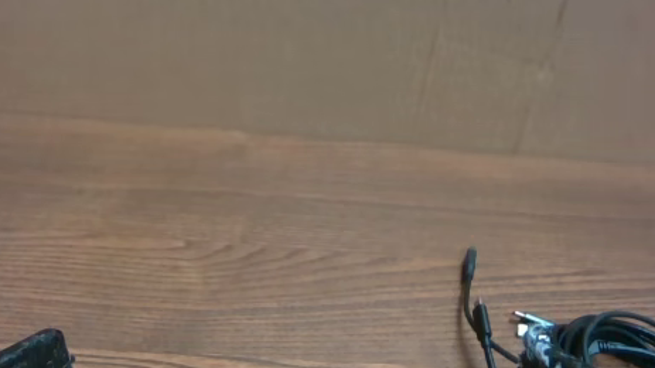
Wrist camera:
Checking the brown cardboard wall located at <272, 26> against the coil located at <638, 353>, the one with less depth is the coil.
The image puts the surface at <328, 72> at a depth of 59.2cm.
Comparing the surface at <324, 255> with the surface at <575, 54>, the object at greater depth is the surface at <575, 54>.
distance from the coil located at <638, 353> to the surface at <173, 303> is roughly 32.5cm
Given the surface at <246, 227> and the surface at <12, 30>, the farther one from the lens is the surface at <12, 30>.
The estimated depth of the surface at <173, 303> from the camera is 32.9cm.
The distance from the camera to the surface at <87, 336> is 29.3cm.
